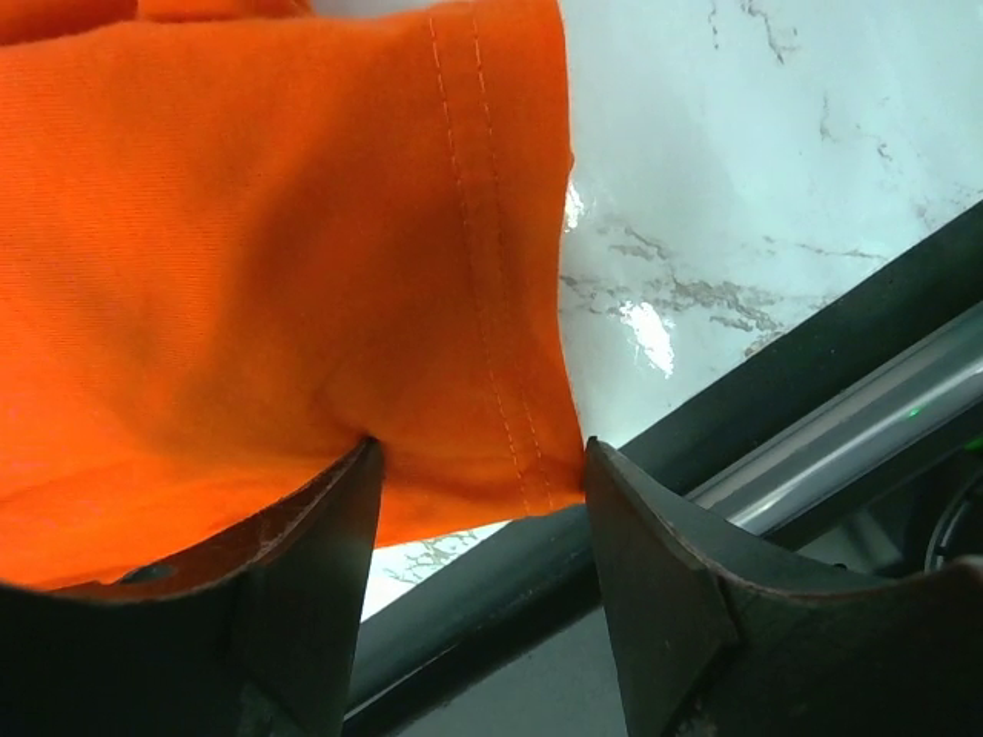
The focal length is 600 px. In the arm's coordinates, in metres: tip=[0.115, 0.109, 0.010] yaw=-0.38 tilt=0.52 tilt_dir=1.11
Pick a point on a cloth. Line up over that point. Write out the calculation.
Cloth: pixel (281, 218)
Spot straight below the gripper: (480, 453)
Offset right in the picture ≈ -0.040 m
Offset up in the picture ≈ 0.059 m
Picture right, in the arm's axes = (cos(yaw), sin(yaw)) = (cos(-0.38), sin(-0.38)) = (0.929, -0.371)
Picture up, in the arm's axes = (-sin(yaw), cos(yaw)) = (0.371, 0.929)
Move = offset right × picture right + offset up × picture up = -0.040 × (0.929, -0.371) + 0.059 × (0.371, 0.929) = (-0.015, 0.070) m
Goal = tip + move = (0.115, 0.109) + (-0.015, 0.070) = (0.100, 0.179) m
Distance to move = √((-0.015)² + 0.070²) = 0.072 m
Already lined up (within 0.02 m)? 0.072 ≥ 0.02, so no
